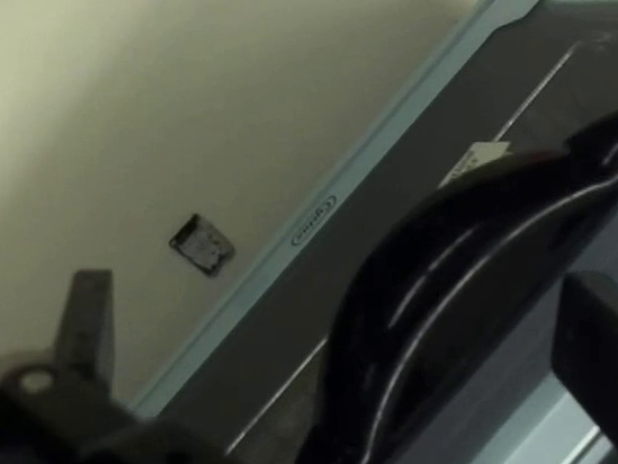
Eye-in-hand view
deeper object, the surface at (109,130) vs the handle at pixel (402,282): the surface at (109,130)
